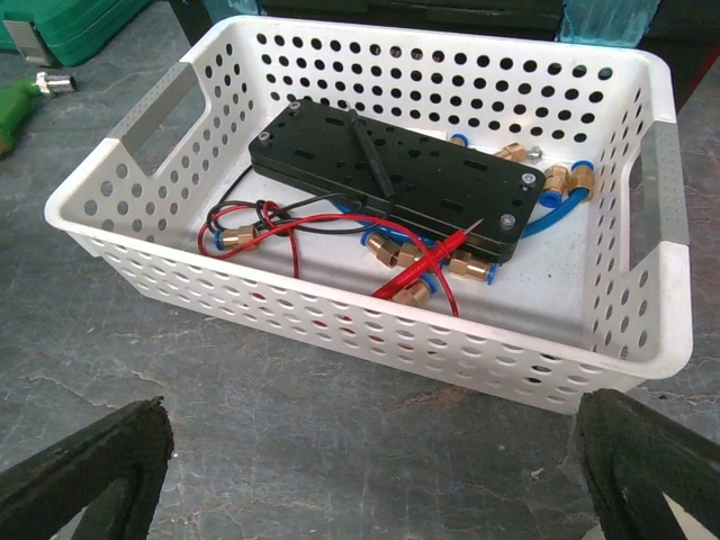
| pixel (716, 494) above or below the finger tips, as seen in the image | below |
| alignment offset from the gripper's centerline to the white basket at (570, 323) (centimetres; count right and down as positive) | [+11.9, +6.7] |
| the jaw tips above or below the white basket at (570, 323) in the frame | below |
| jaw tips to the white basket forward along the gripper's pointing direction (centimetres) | 13.9 |
